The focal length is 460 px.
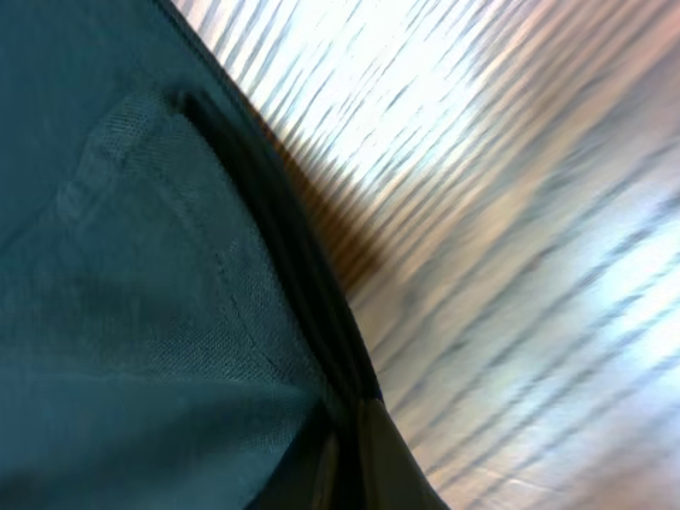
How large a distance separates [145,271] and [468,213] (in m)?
0.095

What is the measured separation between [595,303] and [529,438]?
47mm

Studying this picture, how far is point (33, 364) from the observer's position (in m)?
0.160

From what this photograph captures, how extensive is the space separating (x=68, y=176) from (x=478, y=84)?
4.60 inches

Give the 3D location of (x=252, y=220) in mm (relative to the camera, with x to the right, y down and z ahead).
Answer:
(-24, -10, 128)

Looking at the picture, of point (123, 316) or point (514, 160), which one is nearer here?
point (514, 160)

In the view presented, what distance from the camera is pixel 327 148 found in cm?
11.8

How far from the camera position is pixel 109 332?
5.80 inches

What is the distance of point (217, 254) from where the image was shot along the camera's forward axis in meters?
0.132

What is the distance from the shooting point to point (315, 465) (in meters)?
0.064

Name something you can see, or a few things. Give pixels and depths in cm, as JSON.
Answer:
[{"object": "hem", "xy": [252, 269], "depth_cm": 13.2}]

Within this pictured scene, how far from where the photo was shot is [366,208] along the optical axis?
0.122 meters

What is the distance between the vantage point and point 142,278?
0.456ft

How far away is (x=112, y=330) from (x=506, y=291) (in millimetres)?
120

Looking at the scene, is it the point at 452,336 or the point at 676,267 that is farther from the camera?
the point at 452,336

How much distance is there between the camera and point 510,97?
103 millimetres

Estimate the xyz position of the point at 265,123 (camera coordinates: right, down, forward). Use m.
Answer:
(-0.019, -0.034, 0.121)

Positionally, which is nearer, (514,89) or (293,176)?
(514,89)
